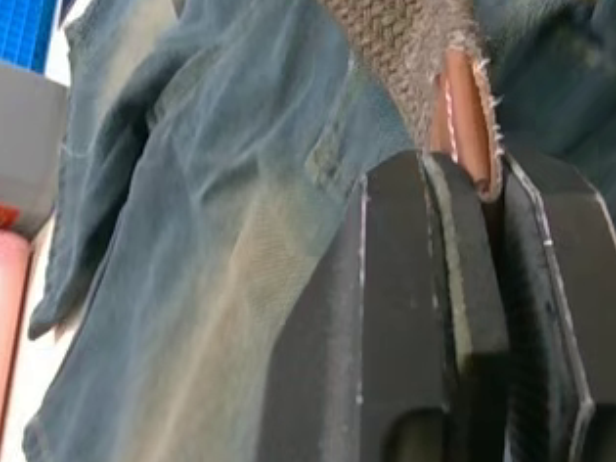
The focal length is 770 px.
From where this photo was taken, how far away is point 241,312?
A. 3.0 cm
B. 26.6 cm
C. 6.1 cm
D. 12.8 cm
Answer:
B
Does point 36,329 lie beyond 35 cm of the camera?
A. No
B. Yes
Answer:
B
Has point 423,277 got more than 15 cm of space between it and the camera?
A. No
B. Yes
Answer:
A
Please tell me the depth of point 257,218 as seen from the camera.
A. 15.1 cm
B. 27.4 cm
Answer:
B
Tell me which of point 540,245 and point 550,89 is more distant from the lens.
A. point 540,245
B. point 550,89
Answer:
B
Checking: how far is point 241,312 from point 540,245?
A. 68.0 cm
B. 20.4 cm
C. 37.3 cm
D. 124.1 cm
Answer:
B
